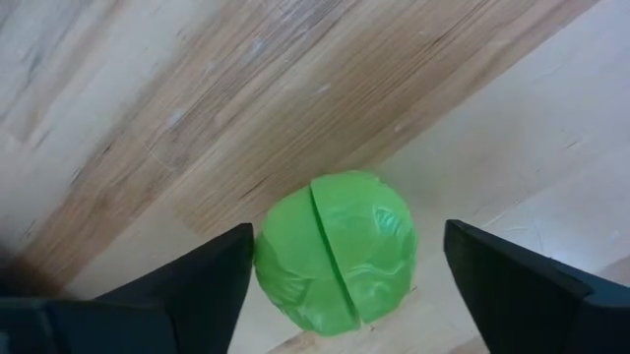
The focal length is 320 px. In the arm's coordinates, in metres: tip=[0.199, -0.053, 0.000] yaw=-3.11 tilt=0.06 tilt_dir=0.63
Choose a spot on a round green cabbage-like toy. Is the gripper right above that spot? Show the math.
Round green cabbage-like toy: pixel (338, 240)
Spot straight below the gripper: (347, 235)
Gap right in the picture ~ -0.004 m
Gap up in the picture ~ 0.010 m
Picture right, in the arm's axes = (cos(yaw), sin(yaw)) = (cos(-3.11), sin(-3.11)) = (-1.000, -0.032)
Picture up, in the arm's axes = (-sin(yaw), cos(yaw)) = (0.032, -1.000)
Move = gap right * picture right + gap up * picture up = -0.004 * (-1.000, -0.032) + 0.010 * (0.032, -1.000) = (0.004, -0.010) m
Goal = tip + move = (0.199, -0.053) + (0.004, -0.010) = (0.203, -0.063) m
Length of the move = sqrt(0.004**2 + (-0.010)**2) = 0.011 m
Lined up (within 0.02 m)? 0.011 < 0.02, so yes
